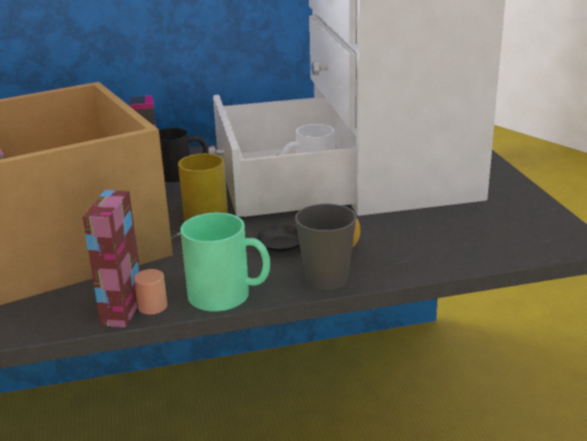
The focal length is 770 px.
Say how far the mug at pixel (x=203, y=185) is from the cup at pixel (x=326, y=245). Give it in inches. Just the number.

11.8

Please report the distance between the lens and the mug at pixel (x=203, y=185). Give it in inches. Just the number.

52.1

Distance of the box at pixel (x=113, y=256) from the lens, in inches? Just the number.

41.2

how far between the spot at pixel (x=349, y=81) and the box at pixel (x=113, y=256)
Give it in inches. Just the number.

19.9

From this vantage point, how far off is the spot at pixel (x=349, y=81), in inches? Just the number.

51.0

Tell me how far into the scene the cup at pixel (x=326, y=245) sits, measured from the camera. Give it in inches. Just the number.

44.2

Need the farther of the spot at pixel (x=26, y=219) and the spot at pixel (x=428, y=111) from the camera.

spot at pixel (x=428, y=111)

